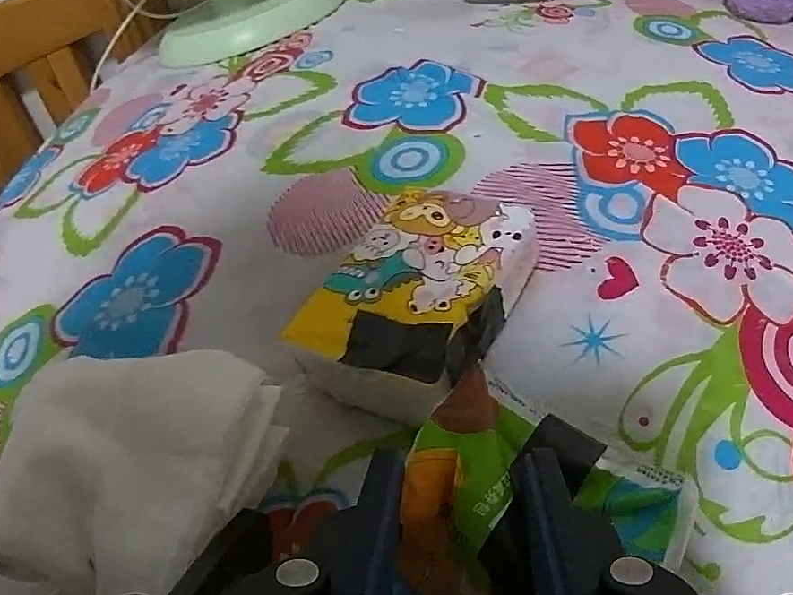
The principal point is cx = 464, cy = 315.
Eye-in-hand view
Question: With axes x right, y down, z forward, give the vector in inches that goes from the camera to the yellow cartoon tissue pack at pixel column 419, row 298.
Answer: (-0.5, -0.3, 6.1)

